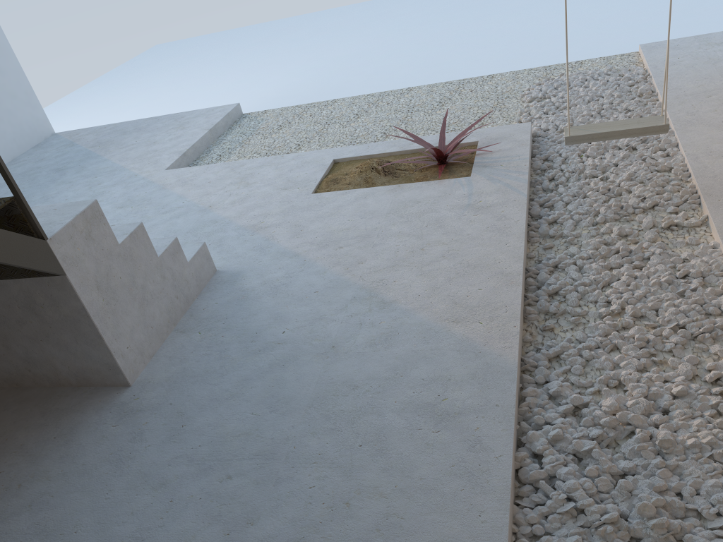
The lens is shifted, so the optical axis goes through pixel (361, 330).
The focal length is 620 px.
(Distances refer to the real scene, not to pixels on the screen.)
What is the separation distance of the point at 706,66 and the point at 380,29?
8086 millimetres

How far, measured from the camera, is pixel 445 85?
561cm

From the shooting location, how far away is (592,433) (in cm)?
206

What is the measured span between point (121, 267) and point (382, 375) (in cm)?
123

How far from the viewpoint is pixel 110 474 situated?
230 centimetres

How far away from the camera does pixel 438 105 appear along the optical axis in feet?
17.1

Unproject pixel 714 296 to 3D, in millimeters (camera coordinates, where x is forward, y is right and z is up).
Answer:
(2496, 1412, 136)

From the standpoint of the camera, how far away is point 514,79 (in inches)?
210

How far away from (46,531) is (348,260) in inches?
71.1

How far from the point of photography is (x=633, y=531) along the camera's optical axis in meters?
1.76

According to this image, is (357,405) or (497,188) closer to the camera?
(357,405)

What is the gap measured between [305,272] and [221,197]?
1.43m

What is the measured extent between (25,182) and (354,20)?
911 centimetres

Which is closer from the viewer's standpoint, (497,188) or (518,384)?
(518,384)

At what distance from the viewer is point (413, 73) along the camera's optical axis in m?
8.57

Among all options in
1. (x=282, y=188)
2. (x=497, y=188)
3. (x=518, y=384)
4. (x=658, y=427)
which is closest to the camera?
(x=658, y=427)

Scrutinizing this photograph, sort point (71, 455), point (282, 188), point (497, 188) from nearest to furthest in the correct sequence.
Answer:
point (71, 455)
point (497, 188)
point (282, 188)

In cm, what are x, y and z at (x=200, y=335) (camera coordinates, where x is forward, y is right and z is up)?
(293, -76, -3)

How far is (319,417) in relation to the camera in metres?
2.30

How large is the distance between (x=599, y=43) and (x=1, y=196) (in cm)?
700

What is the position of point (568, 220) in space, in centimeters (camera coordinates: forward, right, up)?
(322, 107, 56)

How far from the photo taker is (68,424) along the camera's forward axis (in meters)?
2.60

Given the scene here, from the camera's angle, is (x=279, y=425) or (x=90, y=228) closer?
(x=279, y=425)
